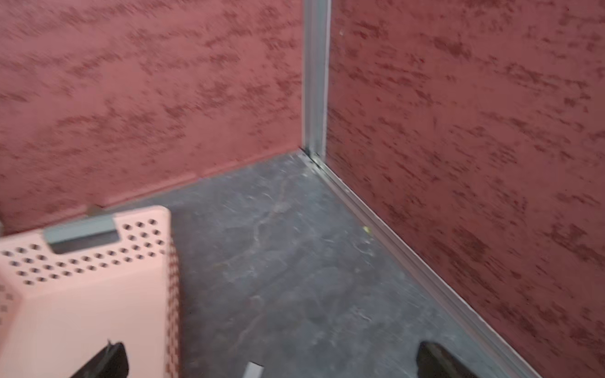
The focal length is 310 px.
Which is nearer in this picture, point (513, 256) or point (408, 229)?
point (513, 256)

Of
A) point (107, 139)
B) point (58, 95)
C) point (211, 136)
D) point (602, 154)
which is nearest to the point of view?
point (602, 154)

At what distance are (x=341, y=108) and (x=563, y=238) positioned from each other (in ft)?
1.120

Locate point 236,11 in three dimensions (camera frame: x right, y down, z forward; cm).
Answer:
(-10.2, -25.0, 45.6)

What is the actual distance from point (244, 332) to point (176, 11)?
1.330 ft

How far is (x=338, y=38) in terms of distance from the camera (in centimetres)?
49.9

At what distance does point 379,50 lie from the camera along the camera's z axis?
430 mm

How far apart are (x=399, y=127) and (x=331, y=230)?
6.35 inches

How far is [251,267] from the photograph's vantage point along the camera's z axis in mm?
395

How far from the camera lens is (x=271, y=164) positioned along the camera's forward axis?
569 mm

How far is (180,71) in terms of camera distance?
0.457 meters

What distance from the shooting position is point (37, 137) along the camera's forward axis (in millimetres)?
403

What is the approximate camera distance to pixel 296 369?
30.6 centimetres

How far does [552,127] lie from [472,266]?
0.582ft

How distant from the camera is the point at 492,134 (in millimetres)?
329

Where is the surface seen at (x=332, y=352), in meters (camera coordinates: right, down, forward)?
(0.029, 0.155, 0.320)

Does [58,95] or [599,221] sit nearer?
[599,221]

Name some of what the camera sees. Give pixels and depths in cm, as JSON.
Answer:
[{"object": "pink perforated basket", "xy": [89, 251], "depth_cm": 34.3}]
